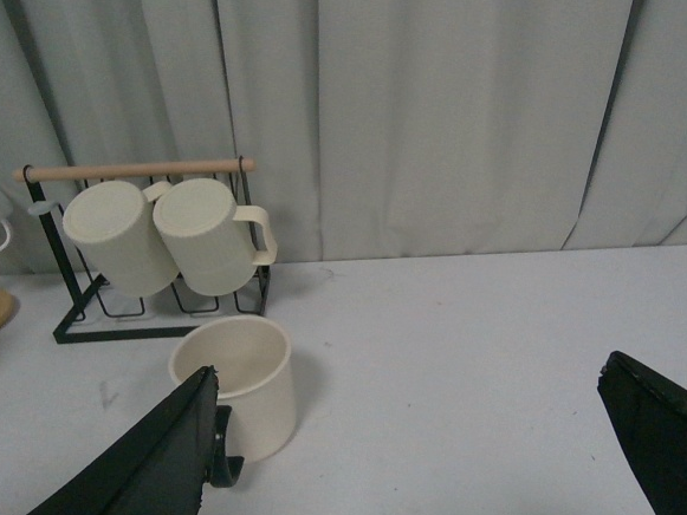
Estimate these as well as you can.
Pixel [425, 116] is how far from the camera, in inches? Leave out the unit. 21.1
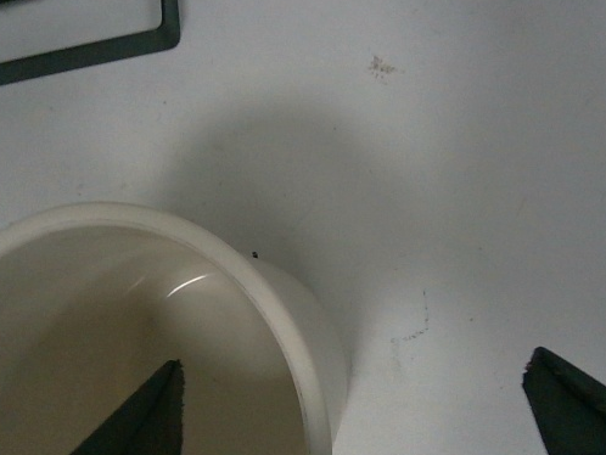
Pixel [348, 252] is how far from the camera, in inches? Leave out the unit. 7.2
